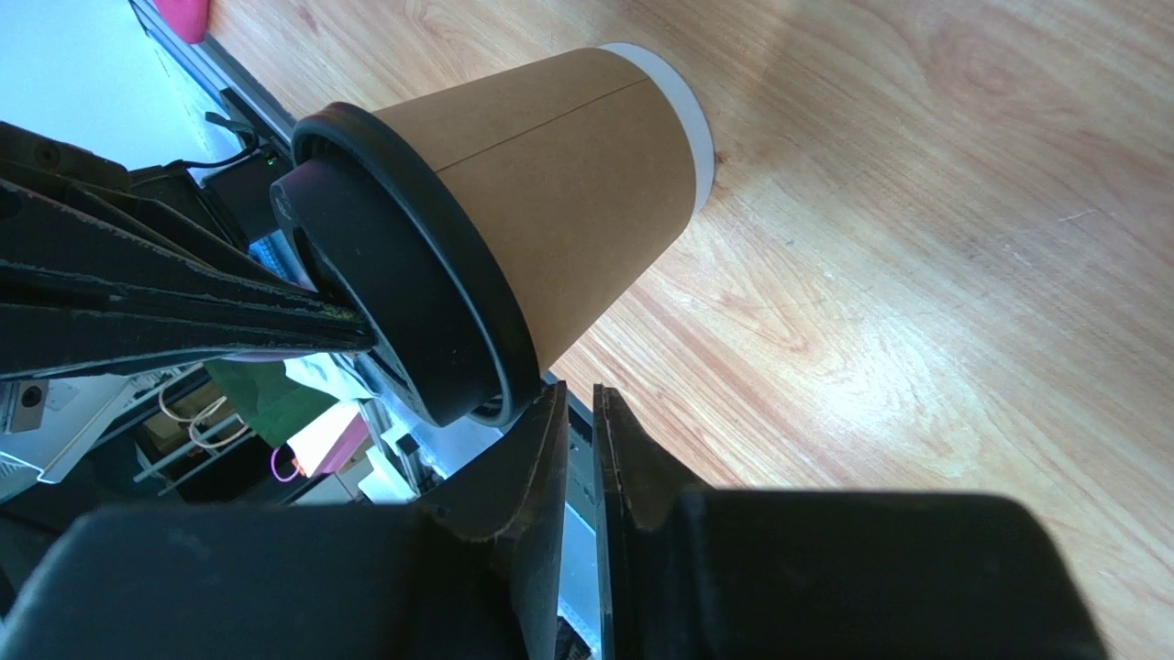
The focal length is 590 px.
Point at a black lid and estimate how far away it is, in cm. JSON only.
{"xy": [381, 232], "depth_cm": 12.1}
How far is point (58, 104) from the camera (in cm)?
62.4
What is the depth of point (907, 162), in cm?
13.4
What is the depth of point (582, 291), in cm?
14.6
